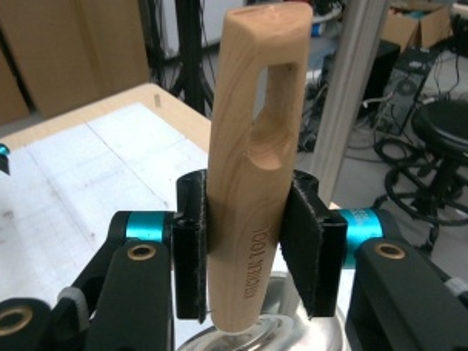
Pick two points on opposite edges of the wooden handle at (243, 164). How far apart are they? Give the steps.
Actual span ≈ 2.0 cm
Endpoints: (210, 161), (291, 170)
Span in pixels = √((291 - 210)² + (170 - 161)²) = 81 px
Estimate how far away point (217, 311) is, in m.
0.13
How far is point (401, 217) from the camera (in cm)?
129.9
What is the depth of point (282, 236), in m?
0.10
